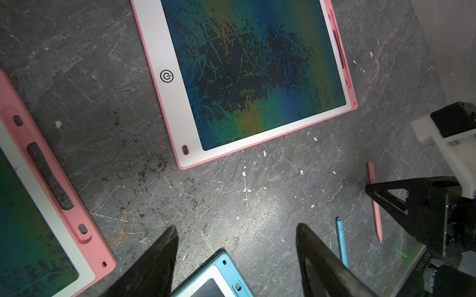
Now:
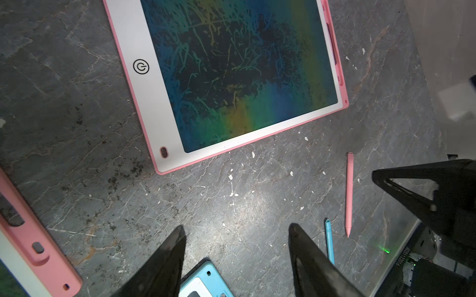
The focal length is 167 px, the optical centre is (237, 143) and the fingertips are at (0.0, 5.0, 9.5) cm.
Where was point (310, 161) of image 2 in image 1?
[320, 161]
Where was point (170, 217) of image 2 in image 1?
[190, 209]
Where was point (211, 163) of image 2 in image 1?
[226, 160]
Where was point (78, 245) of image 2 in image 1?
[113, 229]
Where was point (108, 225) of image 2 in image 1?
[138, 213]
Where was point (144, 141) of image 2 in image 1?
[169, 140]
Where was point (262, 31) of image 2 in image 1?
[271, 41]
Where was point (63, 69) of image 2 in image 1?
[105, 80]
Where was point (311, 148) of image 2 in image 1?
[320, 148]
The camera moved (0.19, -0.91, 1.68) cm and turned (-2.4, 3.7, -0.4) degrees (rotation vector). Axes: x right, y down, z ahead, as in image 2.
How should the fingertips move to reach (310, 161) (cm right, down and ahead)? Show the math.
In image 1: (320, 161)
Lens distortion: small
With the camera's turn undone = (320, 161) rotated by (2.4, -3.7, 0.4) degrees = (307, 154)
Parallax in y = 154 - 161 = -7 px, too small to triangulate
Depth ~ 22.9 cm
Right of the camera ~ 10.1 cm
Down from the camera ~ 2.3 cm
Offset = (right, down, depth) - fingertips = (10.1, 2.3, 22.9) - (0.0, 5.0, 9.5) = (10.1, -2.7, 13.4) cm
Between the fingers? no
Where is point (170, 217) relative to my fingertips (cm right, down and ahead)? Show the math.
In image 1: (190, 209)
Lens distortion: small
With the camera's turn undone = (190, 209) rotated by (2.4, -3.7, 0.4) degrees = (179, 202)
Parallax in y = 202 - 217 = -15 px
Pixels from centre = 202 - 143 = 59 px
Depth = (focal length * move down - pixels from centre * move ahead) / parallax = (167 * (-0.91) - 59 * 1.68) / (-15) = (-151.97 - 99.12) / (-15) = -251.09 / (-15) = 16.7 cm
Right of the camera ~ -6.7 cm
Down from the camera ~ 7.0 cm
Offset = (right, down, depth) - fingertips = (-6.7, 7.0, 16.7) - (0.0, 5.0, 9.5) = (-6.7, 2.0, 7.2) cm
Between the fingers? no
